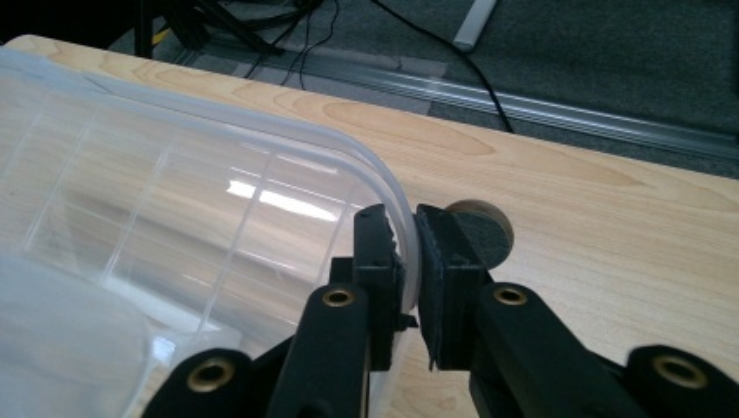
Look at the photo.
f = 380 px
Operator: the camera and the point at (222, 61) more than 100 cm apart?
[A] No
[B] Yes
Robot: B
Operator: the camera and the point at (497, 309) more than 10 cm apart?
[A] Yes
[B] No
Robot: B
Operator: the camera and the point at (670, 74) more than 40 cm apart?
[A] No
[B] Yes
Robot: B
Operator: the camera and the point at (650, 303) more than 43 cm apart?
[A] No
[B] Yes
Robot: A
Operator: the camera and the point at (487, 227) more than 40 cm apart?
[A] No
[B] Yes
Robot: A
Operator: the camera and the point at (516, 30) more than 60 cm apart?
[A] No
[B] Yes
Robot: B
